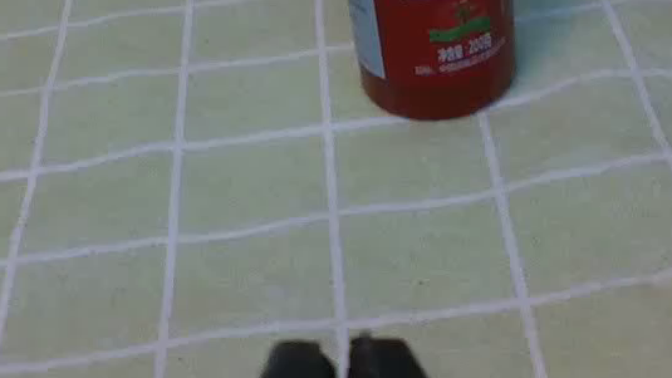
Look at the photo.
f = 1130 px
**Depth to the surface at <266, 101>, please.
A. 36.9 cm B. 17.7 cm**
A

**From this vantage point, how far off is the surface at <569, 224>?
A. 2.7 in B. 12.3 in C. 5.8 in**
B

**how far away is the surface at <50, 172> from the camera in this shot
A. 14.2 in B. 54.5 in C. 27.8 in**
A

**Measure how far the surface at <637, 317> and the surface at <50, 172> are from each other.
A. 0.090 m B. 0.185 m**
B

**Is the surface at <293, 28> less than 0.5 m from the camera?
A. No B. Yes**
B

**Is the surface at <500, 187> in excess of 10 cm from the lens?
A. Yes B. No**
A

